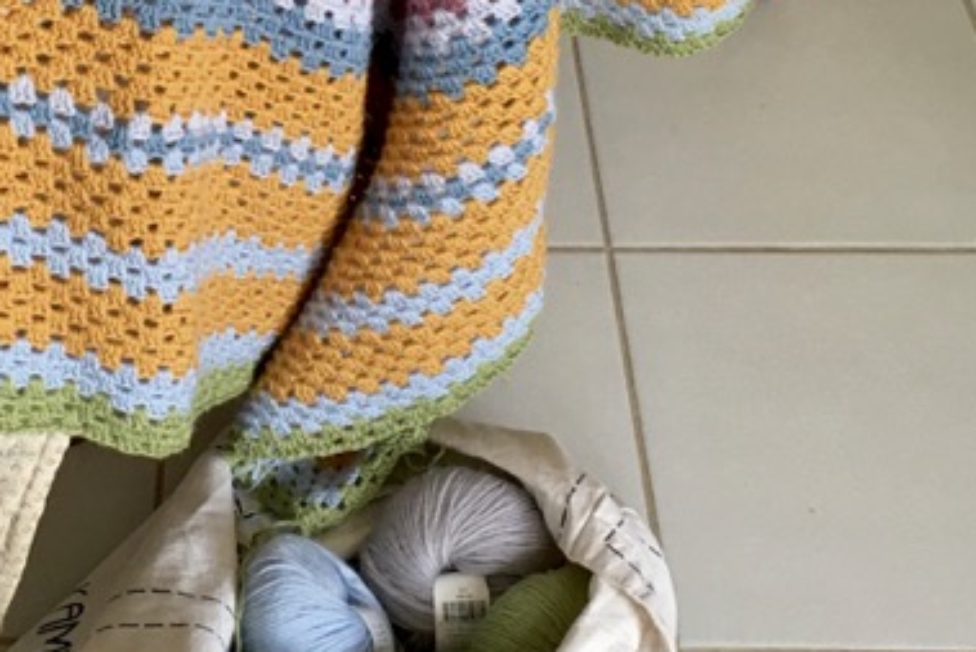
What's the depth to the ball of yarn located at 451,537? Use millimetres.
roughly 1318 mm
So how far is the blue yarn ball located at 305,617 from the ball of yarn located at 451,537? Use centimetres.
roughly 8.6 cm
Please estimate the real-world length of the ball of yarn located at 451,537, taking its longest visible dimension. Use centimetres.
roughly 9.2 cm
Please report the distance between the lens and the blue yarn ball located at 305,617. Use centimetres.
roughly 129.0 cm
